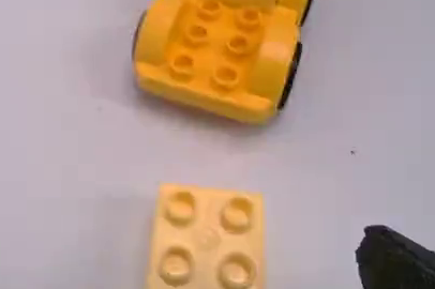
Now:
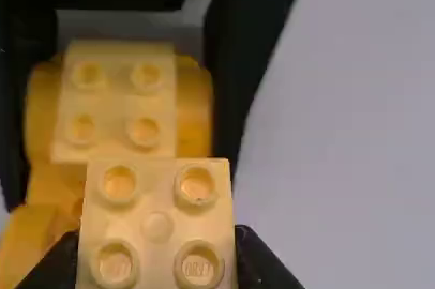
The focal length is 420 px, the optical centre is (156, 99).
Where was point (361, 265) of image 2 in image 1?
out of view
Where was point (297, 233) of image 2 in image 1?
[413, 77]
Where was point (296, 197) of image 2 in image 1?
[409, 55]
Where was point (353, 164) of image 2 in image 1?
out of view
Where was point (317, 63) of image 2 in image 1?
out of view
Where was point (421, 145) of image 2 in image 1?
out of view
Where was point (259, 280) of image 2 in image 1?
on the gripper
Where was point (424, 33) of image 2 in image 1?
out of view
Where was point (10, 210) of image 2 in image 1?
moved
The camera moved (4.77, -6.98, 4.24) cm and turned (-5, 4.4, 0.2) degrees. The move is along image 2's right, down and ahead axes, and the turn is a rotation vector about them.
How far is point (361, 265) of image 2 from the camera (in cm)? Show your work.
Match in image 1: out of view, so can't triangulate
Depth by eye ≈ 13.4 cm
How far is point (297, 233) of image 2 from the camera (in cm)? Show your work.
Match in image 1: (413, 77)
Lens distortion: small
Corrected for the turn = (413, 77) rotated by (5, -4.4, -0.2) degrees = (372, 41)
Disparity in y = 41 - 233 = -192 px
Pixels from centre = 41 - 99 = -58 px
Depth = (focal length · move down - pixels from centre · move ahead) / disparity = (420 · (-6.98) - (-58) · 4.24) / (-192) = (-2931.6 - (-245.92)) / (-192) = -2685.68 / (-192) = 14.0 cm
